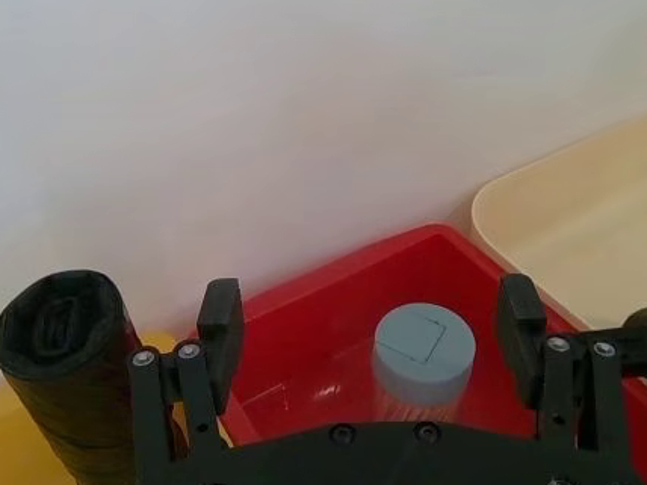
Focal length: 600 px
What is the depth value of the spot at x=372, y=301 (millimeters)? about 378 mm
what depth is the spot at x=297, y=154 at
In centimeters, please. about 31.2 cm
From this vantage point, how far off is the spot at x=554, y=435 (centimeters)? about 13.0 cm
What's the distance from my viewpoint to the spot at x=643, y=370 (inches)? about 8.3 in
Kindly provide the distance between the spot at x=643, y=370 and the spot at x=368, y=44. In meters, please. about 0.197 m
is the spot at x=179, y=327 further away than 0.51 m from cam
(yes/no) no
